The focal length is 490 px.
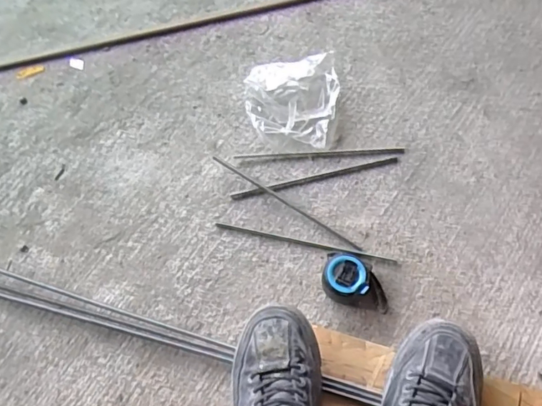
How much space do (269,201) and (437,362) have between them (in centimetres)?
31.8

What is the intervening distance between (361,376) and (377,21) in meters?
0.625

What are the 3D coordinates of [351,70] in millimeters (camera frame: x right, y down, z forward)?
(139, -228, 832)

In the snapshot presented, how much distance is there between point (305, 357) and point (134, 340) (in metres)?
0.232

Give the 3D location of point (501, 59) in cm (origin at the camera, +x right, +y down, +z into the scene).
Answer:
(40.0, -24.9, 83.1)

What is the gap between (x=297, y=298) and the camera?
0.652m

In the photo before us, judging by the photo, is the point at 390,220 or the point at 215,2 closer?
the point at 390,220

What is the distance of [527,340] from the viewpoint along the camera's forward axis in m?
0.612

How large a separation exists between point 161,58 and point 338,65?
31.1 centimetres

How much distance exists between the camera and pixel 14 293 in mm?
672

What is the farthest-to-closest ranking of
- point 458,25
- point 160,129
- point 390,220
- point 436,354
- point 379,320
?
1. point 458,25
2. point 160,129
3. point 390,220
4. point 379,320
5. point 436,354

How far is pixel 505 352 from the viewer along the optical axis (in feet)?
1.993

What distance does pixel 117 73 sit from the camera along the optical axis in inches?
33.55

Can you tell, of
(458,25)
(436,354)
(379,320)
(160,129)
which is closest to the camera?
(436,354)

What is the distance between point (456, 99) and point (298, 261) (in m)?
0.391

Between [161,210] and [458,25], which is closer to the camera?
[161,210]

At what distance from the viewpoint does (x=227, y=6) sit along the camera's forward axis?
3.017 ft

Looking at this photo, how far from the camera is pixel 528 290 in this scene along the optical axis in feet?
2.101

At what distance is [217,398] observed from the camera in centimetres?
59.9

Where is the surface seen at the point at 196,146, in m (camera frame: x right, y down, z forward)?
(-0.117, -0.089, 0.771)

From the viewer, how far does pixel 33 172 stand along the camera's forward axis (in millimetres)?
759

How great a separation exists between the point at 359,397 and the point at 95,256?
40.3cm
